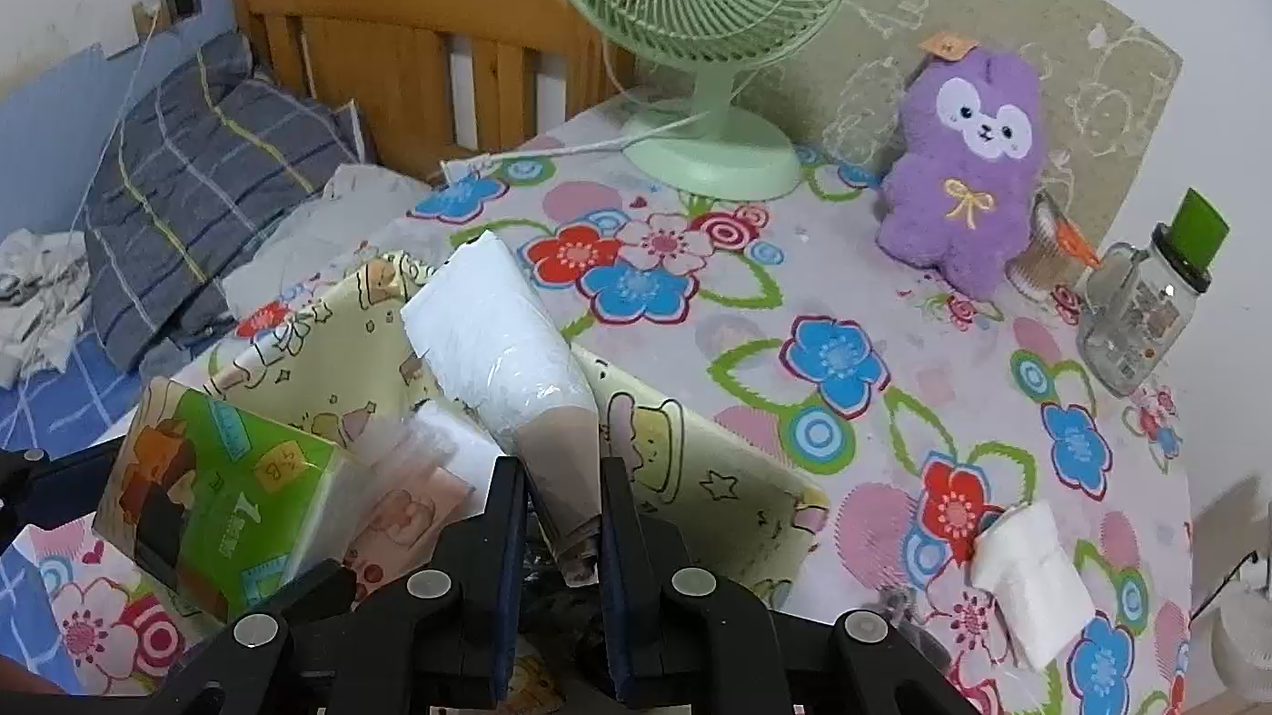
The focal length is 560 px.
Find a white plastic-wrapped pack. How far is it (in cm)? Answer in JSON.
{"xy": [493, 331], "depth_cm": 13.4}
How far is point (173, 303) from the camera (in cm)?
68.6
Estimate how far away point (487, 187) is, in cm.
44.5
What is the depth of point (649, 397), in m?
0.181
